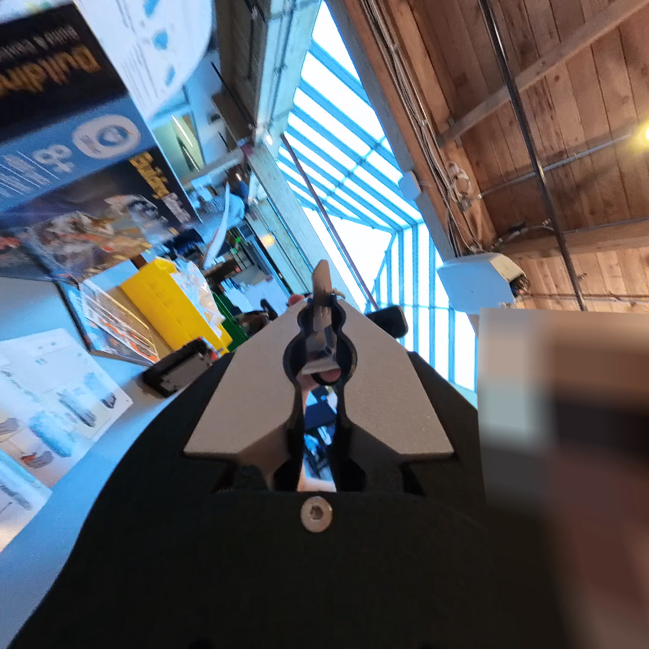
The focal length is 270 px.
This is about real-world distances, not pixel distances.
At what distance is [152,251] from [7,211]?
97.3cm

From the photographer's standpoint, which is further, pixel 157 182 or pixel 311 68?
pixel 311 68

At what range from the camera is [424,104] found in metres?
2.509

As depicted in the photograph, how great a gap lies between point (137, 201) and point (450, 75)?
3.228 m

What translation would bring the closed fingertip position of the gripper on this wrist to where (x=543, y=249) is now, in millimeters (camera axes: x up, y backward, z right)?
(619, -2160, 1857)

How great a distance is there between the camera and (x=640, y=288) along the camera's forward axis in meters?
2.150

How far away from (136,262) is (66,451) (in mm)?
805

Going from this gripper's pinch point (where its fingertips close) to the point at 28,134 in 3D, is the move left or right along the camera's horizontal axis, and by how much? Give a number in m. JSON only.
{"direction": "left", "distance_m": 0.187}

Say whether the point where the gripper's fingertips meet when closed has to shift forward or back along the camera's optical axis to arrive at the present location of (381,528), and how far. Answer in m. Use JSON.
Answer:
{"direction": "back", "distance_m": 0.104}

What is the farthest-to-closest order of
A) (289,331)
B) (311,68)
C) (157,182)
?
(311,68) → (157,182) → (289,331)

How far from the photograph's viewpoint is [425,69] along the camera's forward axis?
2462mm

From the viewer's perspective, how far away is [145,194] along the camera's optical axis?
30.3 centimetres

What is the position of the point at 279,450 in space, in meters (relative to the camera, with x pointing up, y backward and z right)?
(-0.033, -0.071, -0.012)

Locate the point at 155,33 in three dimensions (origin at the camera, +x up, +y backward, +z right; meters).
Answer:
(0.354, -0.331, -0.205)

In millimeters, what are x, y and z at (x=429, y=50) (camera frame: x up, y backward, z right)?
(2445, -2428, 933)

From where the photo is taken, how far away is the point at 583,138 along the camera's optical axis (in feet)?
6.281

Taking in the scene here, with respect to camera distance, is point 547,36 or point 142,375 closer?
point 142,375

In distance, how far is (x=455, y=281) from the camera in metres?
2.569

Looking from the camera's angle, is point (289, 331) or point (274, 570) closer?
point (274, 570)

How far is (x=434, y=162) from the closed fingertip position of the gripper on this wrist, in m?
2.967

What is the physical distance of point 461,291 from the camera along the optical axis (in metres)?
2.587

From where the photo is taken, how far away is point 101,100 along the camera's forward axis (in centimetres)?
17.9

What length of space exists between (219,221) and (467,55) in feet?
8.085

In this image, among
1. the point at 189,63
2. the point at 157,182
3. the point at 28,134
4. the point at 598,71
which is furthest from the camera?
the point at 598,71

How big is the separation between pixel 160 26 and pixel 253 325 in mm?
578

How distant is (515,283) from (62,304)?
8.220 feet

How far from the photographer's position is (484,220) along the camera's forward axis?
2850 millimetres
